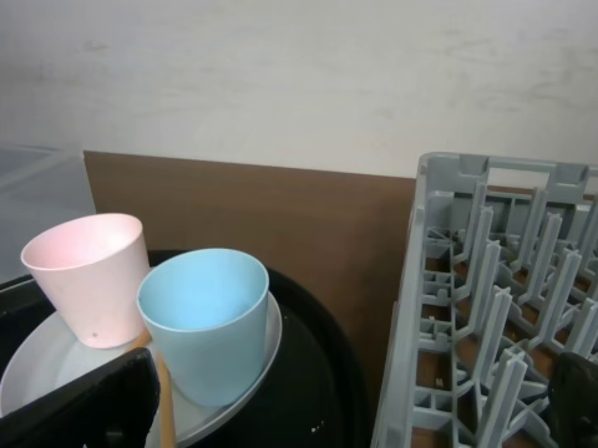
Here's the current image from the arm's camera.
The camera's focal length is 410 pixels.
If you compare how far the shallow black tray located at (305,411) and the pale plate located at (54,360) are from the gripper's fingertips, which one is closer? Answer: shallow black tray
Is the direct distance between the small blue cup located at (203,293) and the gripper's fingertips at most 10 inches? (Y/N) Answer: Y.
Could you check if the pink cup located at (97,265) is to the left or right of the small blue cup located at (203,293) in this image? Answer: left
